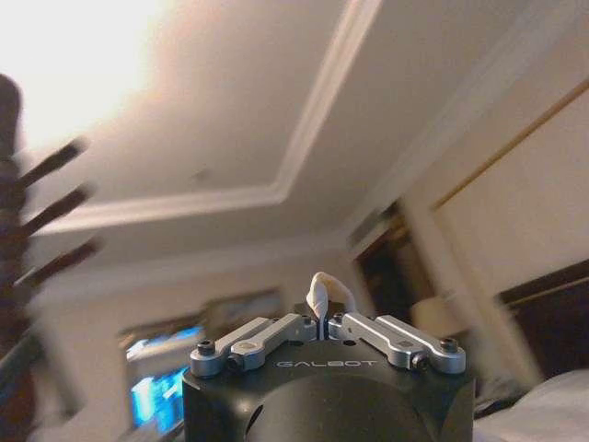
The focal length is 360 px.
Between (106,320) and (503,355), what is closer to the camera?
(503,355)

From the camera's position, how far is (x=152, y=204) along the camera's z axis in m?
2.634

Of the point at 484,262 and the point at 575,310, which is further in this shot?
the point at 484,262

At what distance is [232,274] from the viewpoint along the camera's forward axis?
357.8cm

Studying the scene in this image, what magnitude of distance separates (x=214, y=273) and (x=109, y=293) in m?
0.937

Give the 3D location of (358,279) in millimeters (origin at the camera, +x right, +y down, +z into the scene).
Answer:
(661, 577, 3937)

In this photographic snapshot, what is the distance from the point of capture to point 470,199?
2.493 m

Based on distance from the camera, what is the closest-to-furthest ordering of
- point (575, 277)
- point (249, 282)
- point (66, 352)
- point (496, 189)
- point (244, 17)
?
point (244, 17) → point (575, 277) → point (496, 189) → point (66, 352) → point (249, 282)

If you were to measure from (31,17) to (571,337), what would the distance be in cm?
290.4

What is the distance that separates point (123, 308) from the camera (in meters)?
3.160

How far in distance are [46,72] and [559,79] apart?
8.023 ft

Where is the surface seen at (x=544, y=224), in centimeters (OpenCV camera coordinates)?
(142.2, -1.2, 207.8)

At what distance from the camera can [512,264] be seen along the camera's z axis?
7.535 ft

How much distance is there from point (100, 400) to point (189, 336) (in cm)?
80.9

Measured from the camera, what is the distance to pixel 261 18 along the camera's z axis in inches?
62.18

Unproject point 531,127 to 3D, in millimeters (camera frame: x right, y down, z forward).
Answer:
(1318, -557, 2031)

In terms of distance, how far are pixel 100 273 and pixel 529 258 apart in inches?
130.46

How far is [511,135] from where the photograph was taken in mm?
2143

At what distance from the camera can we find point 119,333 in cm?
306.4

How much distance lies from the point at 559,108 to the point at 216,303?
2.954 meters

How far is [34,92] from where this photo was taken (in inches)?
62.57

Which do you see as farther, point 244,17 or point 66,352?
point 66,352

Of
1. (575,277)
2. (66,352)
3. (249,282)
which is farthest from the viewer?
(249,282)
